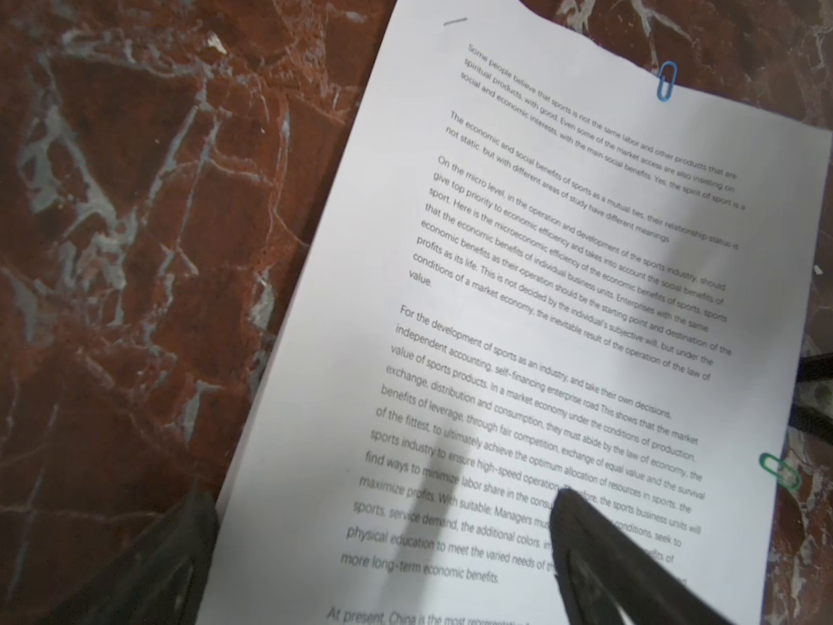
Input: The blue paperclip @ (x=671, y=63) — how far ahead of the fingertips along the approach axis in cm? Tell me briefly.
Output: Approximately 15.6 centimeters.
Input: Seen from my wrist camera, is the blue paperclip @ (x=671, y=63) above or below my line, and how far in cm? Tell me briefly.
Output: Should be 11.3 centimeters up.
Input: Compared with the jaws, is the green paperclip @ (x=783, y=472) on the left or the right? Tell me briefly.
Output: Easy: right.
Input: How big is the sideways gap from the hand to the blue paperclip @ (x=671, y=63), and which way in cm? Tell me briefly.
Output: Close to 15.3 centimeters right.
Input: How far must I push the gripper forward so the fingertips line up with the green paperclip @ (x=783, y=472) in cm? Tell me briefly.
Output: Approx. 5.5 centimeters.
